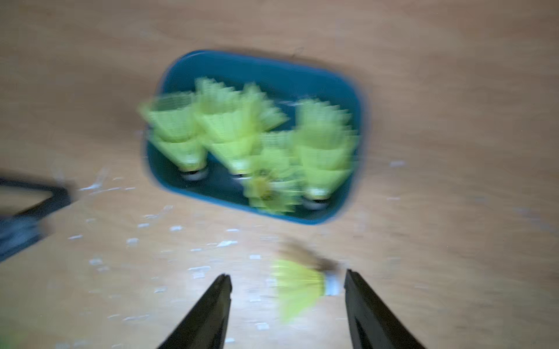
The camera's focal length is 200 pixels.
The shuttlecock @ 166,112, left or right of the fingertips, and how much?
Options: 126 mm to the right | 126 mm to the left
126 mm to the left

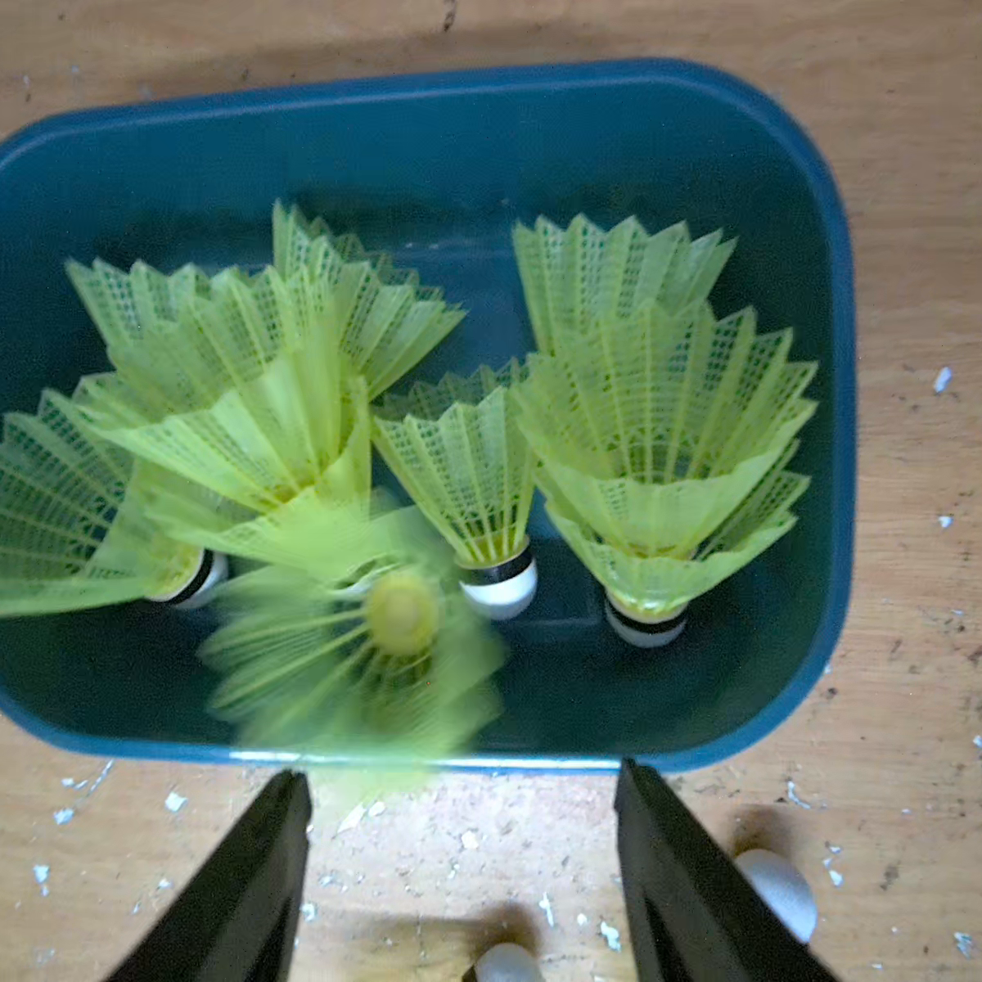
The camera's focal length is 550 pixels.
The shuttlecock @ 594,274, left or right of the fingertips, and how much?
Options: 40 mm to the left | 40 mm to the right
40 mm to the right

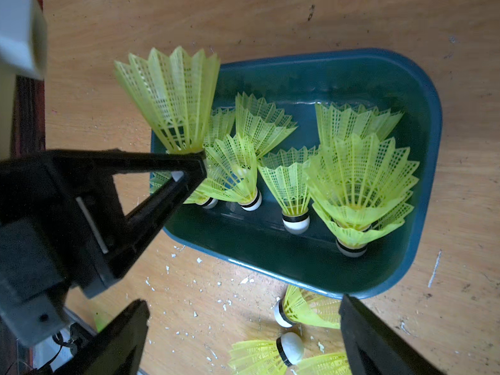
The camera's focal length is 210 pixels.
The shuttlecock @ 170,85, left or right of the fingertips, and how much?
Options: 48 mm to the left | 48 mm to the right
48 mm to the left

